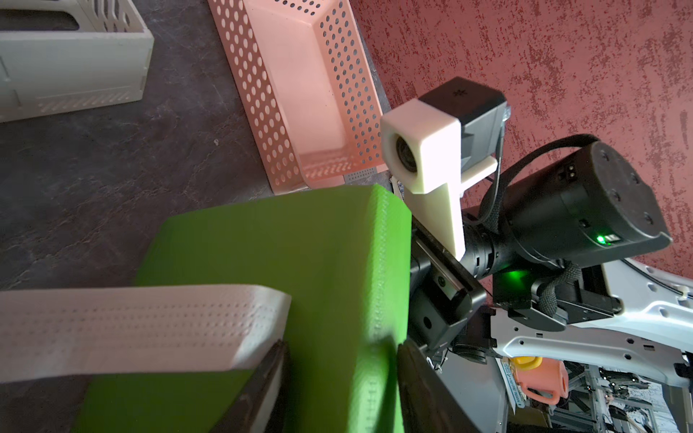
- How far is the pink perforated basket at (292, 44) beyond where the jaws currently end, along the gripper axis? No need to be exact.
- About 42 cm
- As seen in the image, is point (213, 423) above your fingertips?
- No
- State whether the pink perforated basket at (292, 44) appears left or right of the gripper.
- Left
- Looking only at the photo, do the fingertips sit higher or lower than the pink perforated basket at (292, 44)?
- Lower
